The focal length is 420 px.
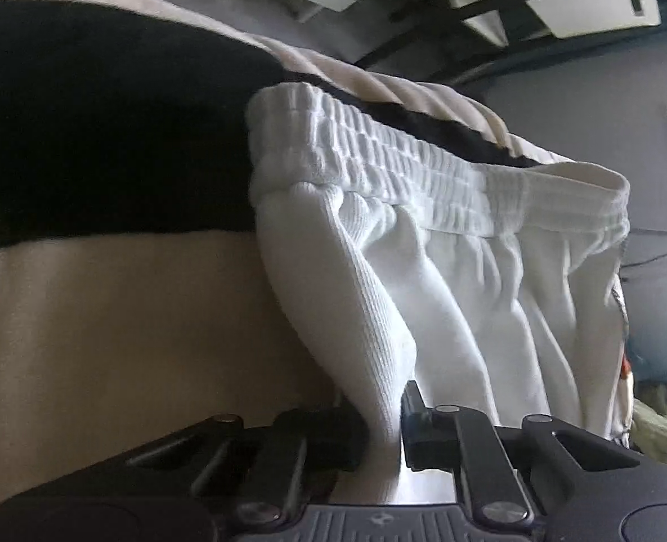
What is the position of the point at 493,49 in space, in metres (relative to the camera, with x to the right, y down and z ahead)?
(0.580, -0.841, 1.301)

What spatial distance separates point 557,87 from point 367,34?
869 millimetres

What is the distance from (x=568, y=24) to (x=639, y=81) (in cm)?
60.5

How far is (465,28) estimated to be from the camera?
3.580ft

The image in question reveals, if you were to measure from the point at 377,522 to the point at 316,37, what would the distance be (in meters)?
1.320

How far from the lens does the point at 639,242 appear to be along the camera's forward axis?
1281mm

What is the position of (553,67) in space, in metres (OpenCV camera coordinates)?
(0.938, -0.905, 1.455)

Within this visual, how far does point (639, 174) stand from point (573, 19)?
0.736 m

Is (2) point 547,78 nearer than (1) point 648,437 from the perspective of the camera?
No

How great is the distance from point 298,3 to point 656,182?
1482 mm

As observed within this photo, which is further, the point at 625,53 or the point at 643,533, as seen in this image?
the point at 625,53

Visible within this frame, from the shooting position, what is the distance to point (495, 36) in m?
1.141

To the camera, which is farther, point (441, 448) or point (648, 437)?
point (648, 437)

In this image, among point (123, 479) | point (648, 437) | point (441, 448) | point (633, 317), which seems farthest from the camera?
point (633, 317)

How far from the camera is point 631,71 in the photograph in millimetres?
1223

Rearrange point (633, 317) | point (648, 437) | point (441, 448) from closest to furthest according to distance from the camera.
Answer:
point (441, 448) < point (648, 437) < point (633, 317)

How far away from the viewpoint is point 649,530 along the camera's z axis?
3.8 cm

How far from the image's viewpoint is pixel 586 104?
1.387 m

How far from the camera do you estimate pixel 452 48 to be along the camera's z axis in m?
1.483

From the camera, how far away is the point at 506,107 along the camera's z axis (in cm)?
163.5

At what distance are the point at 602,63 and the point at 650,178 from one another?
53.8 centimetres

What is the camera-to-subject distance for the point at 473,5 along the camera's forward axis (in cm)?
95.7

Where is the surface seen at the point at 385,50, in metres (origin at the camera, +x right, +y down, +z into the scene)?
(0.151, -0.703, 1.172)
